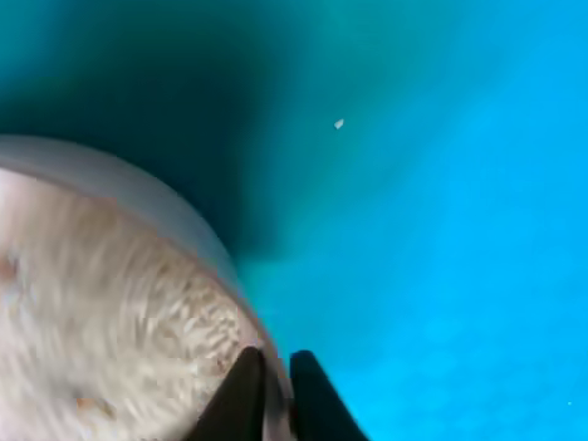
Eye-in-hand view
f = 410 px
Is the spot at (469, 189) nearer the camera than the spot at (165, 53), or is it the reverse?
the spot at (165, 53)
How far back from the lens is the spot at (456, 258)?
about 12.5 cm
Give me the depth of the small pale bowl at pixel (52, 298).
about 9.9 cm
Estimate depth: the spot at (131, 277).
about 9.9 cm
